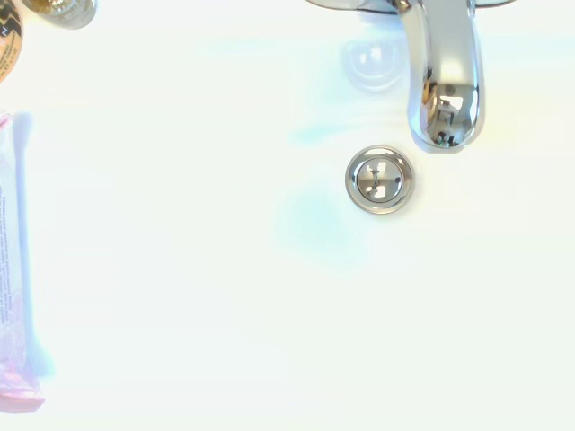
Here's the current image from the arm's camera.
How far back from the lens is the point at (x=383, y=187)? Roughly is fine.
17 in.
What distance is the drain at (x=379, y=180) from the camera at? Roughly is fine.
17 in.
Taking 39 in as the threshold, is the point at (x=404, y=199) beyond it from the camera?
No.
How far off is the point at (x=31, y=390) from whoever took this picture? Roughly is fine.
17 in.
